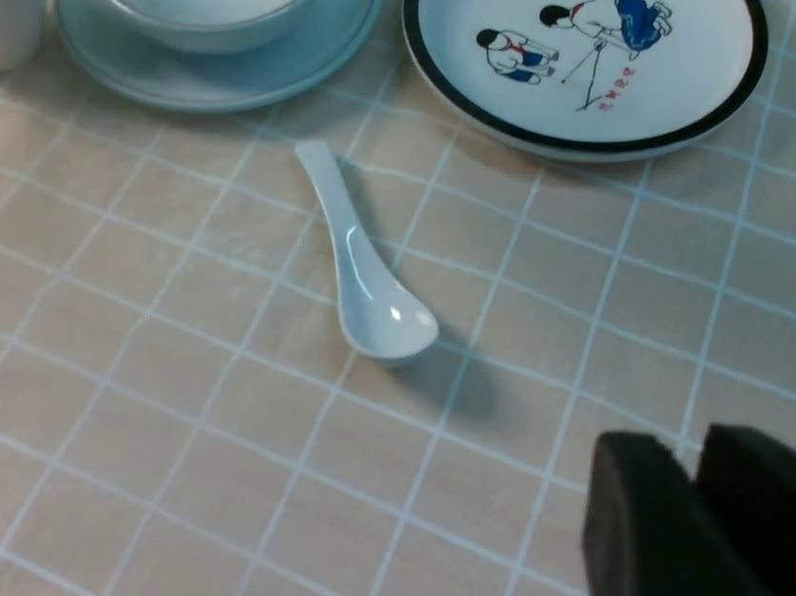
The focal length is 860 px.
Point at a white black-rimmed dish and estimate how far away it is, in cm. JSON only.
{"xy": [587, 26], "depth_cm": 49.1}
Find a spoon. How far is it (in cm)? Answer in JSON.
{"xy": [387, 322], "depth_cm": 40.1}
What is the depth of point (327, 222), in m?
0.425
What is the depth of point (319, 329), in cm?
40.3
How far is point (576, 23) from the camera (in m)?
0.493
